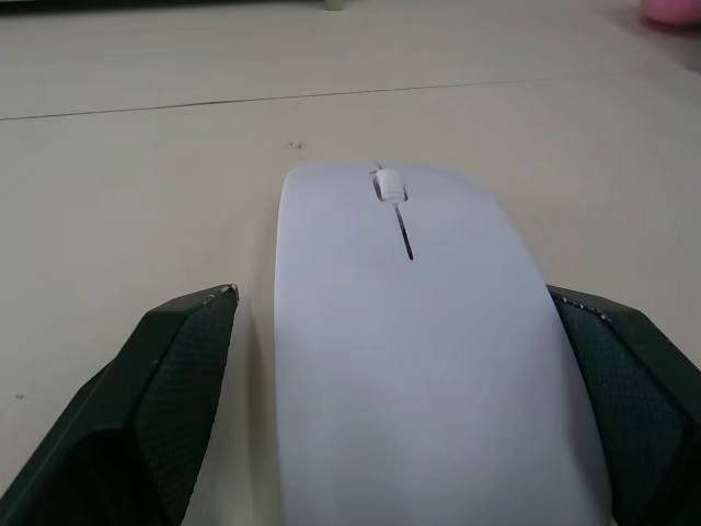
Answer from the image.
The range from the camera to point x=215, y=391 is 87 mm.
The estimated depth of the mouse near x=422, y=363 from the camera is 81 mm.
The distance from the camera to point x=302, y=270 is 97 mm.
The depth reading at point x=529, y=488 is 71 mm.
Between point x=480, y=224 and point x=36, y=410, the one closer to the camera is point x=36, y=410.
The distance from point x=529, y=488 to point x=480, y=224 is 62 mm.
